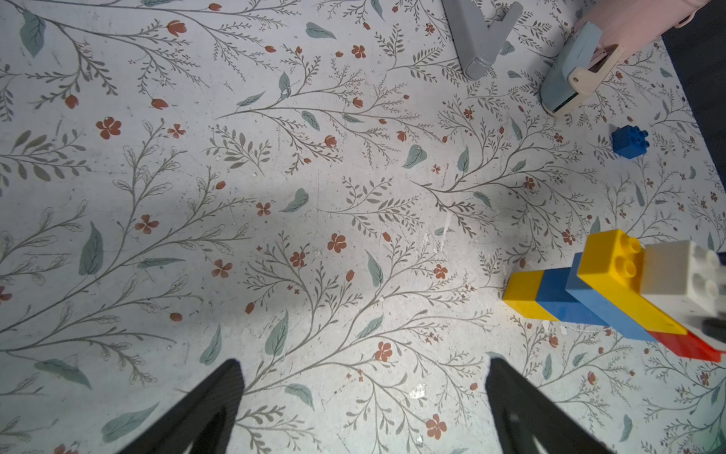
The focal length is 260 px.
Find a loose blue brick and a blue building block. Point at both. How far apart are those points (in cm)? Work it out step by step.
Loose blue brick: pixel (629, 141), depth: about 34.7 cm
Blue building block: pixel (582, 299), depth: about 18.6 cm
Offset in the image plane: about 25.9 cm
Depth offset = 34.7 - 18.6 = 16.1 cm
Straight-line distance = sqrt(offset in the image plane^2 + depth offset^2) = sqrt(25.9^2 + 16.1^2) = 30.5 cm
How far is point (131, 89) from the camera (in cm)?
21.0
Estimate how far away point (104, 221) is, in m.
0.185
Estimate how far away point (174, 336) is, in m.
0.182
